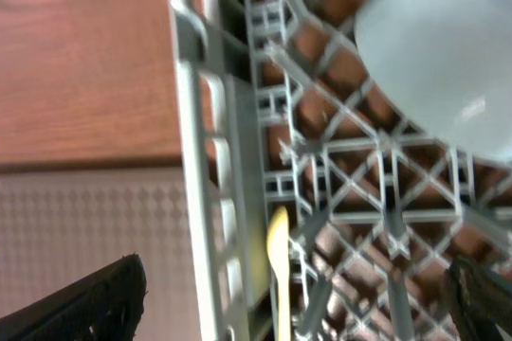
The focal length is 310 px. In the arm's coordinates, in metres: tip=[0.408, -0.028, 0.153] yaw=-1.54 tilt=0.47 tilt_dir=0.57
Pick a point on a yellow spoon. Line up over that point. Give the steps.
Yellow spoon: pixel (278, 245)
Spot straight below the gripper: (339, 209)
Error right in the image ~ -0.043 m
Error up in the image ~ -0.026 m
Image right, in the arm's axes = (cos(yaw), sin(yaw)) = (cos(-1.54), sin(-1.54)) = (0.031, -1.000)
Image up, in the arm's axes = (-sin(yaw), cos(yaw)) = (1.000, 0.031)
Move = error right * image right + error up * image up = -0.043 * (0.031, -1.000) + (-0.026) * (1.000, 0.031) = (-0.027, 0.042) m
Goal = tip + move = (0.408, -0.028) + (-0.027, 0.042) = (0.381, 0.014) m
Length of the move = sqrt((-0.027)**2 + 0.042**2) = 0.050 m
Lined up to begin with (within 0.02 m)? 0.050 >= 0.02, so no
